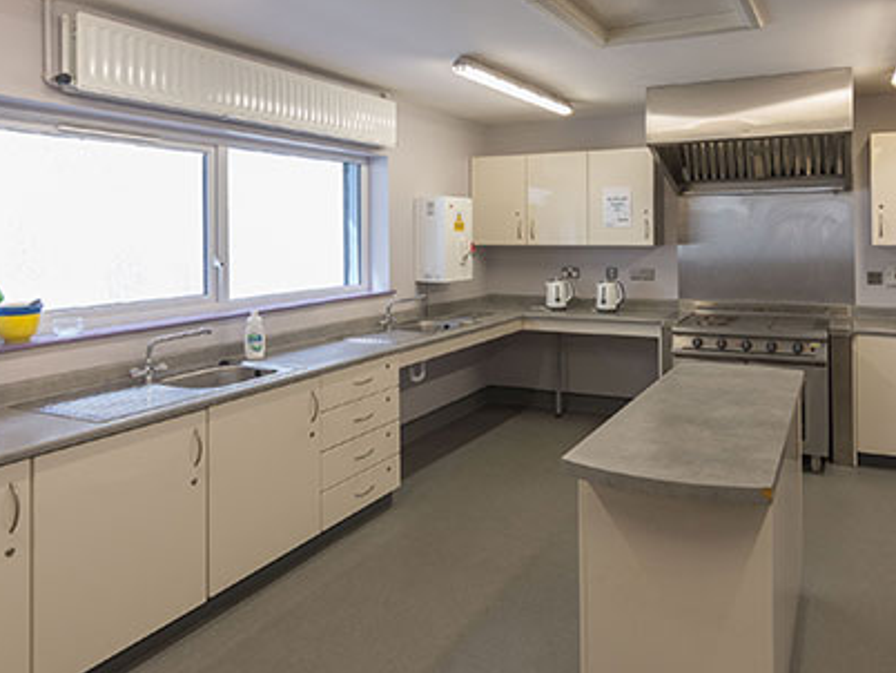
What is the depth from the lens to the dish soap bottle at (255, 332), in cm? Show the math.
Opposite edges: (255, 309), (255, 360)
Real span across the view ≈ 26.1 cm
Span in pixels = 360 - 309 = 51 px
Focal length ≈ 660 px
Depth = focal length * real span / span in pixels = 660 * 26.1 / 51 = 337.8 cm
